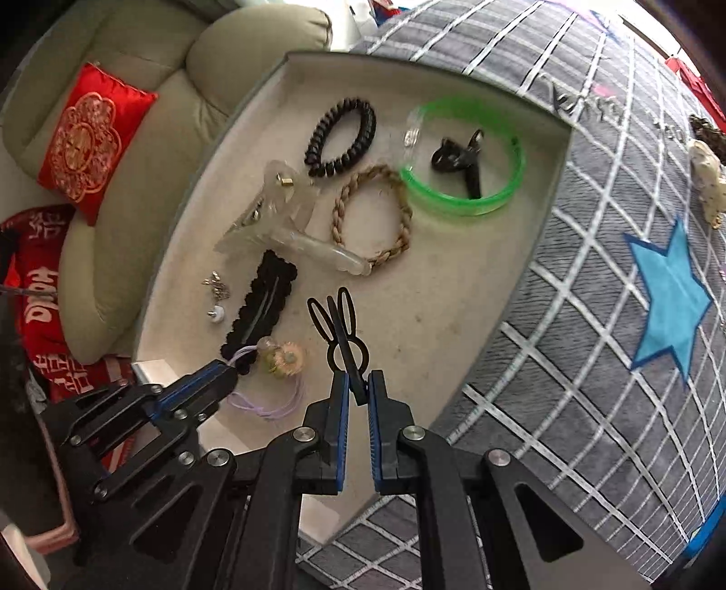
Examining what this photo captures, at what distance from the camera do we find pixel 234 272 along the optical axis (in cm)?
18.3

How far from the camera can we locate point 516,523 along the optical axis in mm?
39

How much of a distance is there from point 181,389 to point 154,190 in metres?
0.447

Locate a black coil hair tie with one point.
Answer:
[340, 136]

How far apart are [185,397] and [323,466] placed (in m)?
0.098

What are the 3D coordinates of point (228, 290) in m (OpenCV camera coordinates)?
(-0.091, -0.014, 0.185)

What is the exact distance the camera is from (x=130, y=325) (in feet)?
1.765

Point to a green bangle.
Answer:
[462,199]

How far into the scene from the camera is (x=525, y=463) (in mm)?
130

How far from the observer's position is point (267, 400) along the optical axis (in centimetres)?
17.5

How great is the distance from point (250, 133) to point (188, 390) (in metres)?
0.188

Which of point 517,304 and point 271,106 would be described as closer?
point 517,304

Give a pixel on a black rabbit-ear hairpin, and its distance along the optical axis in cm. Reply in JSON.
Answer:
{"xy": [338, 325], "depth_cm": 13.6}

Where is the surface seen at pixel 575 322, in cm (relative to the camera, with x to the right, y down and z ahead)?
(12.6, 0.7, 12.4)

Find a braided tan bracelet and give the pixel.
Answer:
(375, 218)

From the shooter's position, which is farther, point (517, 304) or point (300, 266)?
point (300, 266)

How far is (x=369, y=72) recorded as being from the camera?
0.141 metres

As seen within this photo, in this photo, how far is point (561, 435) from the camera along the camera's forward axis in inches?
4.88

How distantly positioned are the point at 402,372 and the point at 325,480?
0.093 meters

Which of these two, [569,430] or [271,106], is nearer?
[569,430]

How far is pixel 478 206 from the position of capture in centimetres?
12.9
